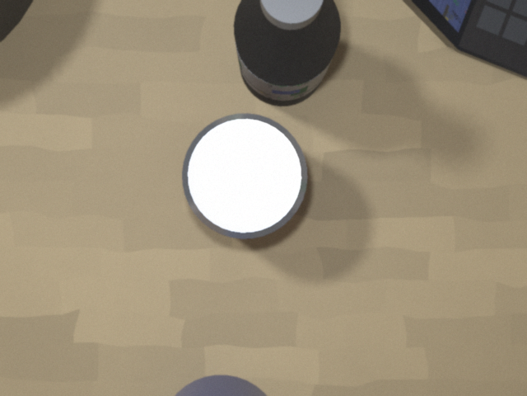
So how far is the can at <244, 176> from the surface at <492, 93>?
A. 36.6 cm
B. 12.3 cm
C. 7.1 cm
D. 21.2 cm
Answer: D
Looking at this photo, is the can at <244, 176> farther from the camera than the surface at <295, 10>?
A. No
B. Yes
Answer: B
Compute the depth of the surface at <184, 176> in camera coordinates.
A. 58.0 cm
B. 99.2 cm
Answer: A
